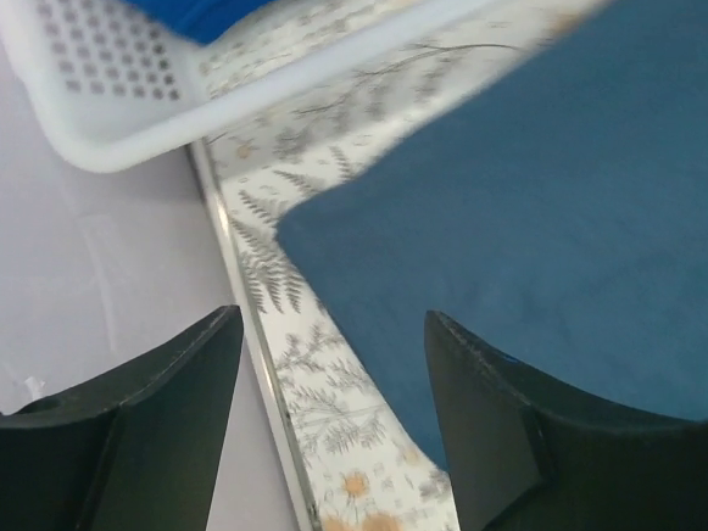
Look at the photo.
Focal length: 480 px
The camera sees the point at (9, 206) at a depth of nine inches.
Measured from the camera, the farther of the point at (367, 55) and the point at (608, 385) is the point at (608, 385).
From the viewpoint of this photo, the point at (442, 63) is eleven inches away.
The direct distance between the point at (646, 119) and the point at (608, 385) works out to six inches.
